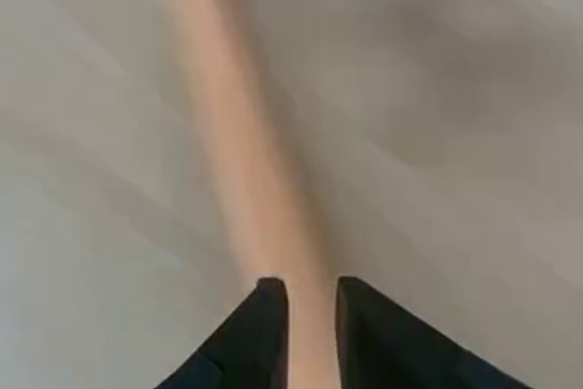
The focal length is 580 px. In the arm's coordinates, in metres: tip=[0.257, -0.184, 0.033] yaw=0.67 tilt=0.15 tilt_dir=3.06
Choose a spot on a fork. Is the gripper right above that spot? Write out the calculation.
Fork: pixel (240, 196)
Where the gripper would land: (303, 233)
Error right in the image: about -0.017 m
Error up in the image: about 0.009 m
Image right, in the arm's axes = (cos(yaw), sin(yaw)) = (cos(0.67), sin(0.67)) = (0.784, 0.621)
Image up, in the arm's axes = (-sin(yaw), cos(yaw)) = (-0.621, 0.784)
Move = error right * image right + error up * image up = -0.017 * (0.784, 0.621) + 0.009 * (-0.621, 0.784) = (-0.019, -0.004) m
Target = tip + move = (0.257, -0.184) + (-0.019, -0.004) = (0.238, -0.188) m
Distance to move = sqrt((-0.019)^2 + (-0.004)^2) = 0.019 m
Lined up (within 0.02 m)? 0.019 < 0.02, so yes
